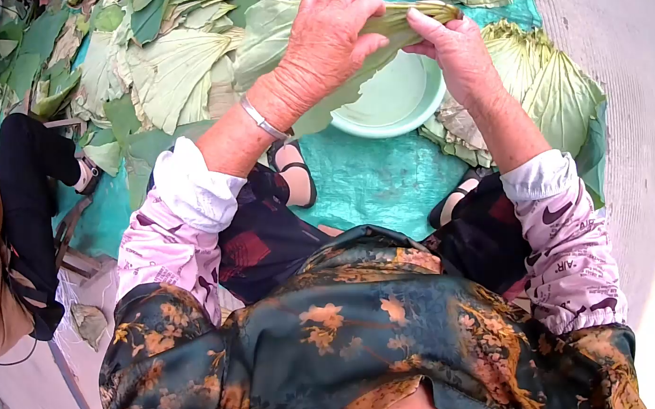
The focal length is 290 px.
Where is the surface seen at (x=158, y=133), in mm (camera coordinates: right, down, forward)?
(-460, -184, 668)

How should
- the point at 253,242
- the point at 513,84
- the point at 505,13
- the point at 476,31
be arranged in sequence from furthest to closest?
1. the point at 505,13
2. the point at 513,84
3. the point at 253,242
4. the point at 476,31

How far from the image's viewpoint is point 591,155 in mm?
451

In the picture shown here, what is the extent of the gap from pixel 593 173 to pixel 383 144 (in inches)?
20.74

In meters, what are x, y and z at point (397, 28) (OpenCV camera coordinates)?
(0.070, -0.183, 0.254)

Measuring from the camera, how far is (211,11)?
608 mm

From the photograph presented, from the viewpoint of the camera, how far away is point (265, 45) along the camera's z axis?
1.056 feet

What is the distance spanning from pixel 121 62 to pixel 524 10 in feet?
4.178

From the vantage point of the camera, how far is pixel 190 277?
23.6 centimetres

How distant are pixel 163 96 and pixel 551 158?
2.577 ft

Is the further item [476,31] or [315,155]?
[315,155]

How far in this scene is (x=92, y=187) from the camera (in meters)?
0.744

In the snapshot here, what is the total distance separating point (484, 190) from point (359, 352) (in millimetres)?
286

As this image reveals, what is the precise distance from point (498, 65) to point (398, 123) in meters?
0.308

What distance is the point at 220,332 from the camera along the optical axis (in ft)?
0.666

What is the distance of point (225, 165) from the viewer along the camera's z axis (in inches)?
9.74

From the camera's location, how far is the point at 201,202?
0.793ft

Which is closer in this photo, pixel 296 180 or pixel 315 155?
pixel 296 180

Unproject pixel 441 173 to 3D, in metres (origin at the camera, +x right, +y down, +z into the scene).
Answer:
(0.301, -0.082, 0.724)

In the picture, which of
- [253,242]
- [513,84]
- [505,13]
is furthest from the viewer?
[505,13]

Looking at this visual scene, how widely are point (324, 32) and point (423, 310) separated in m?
0.265

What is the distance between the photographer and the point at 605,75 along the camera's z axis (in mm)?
658

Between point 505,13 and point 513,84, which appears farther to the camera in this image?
point 505,13
